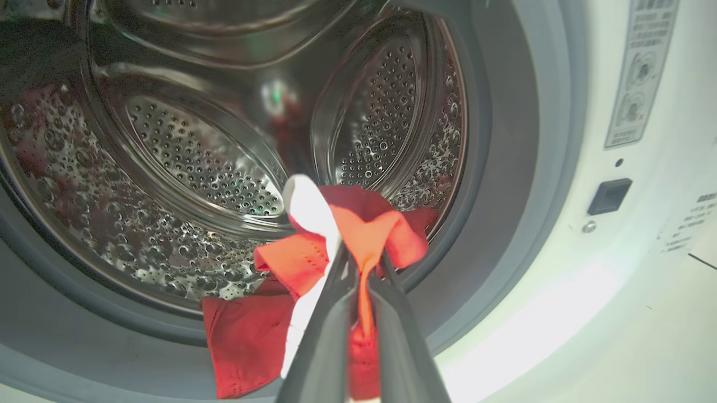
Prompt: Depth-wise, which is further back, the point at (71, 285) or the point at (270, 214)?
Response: The point at (270, 214).

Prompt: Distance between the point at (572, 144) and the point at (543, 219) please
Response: 39 mm.

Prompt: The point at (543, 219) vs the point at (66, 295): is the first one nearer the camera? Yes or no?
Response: Yes.

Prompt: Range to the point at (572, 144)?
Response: 117 mm.

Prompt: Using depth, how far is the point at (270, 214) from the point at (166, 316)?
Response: 255 mm.

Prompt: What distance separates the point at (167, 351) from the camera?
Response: 195 mm.

